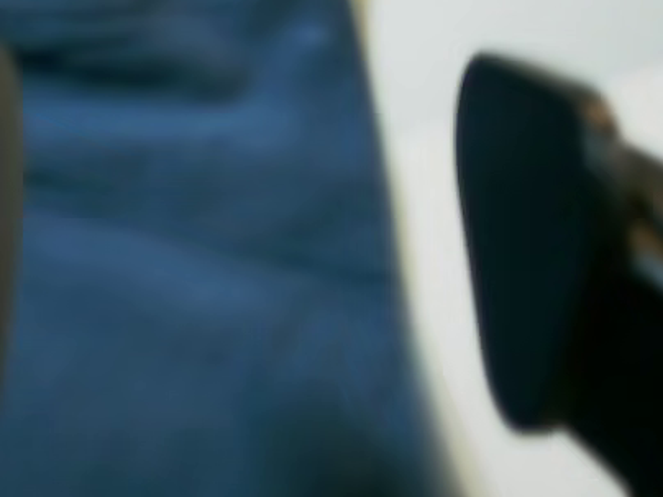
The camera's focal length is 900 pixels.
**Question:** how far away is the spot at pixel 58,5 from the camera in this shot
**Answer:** ~193 mm.

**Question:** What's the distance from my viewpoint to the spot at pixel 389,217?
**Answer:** ~193 mm.

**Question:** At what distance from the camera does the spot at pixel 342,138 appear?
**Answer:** ~194 mm.

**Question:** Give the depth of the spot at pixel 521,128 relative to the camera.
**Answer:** ~95 mm.

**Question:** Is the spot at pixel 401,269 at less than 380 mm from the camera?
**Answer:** Yes.

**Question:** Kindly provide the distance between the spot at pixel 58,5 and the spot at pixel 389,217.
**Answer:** ~87 mm.

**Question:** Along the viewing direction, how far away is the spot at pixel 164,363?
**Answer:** ~176 mm.

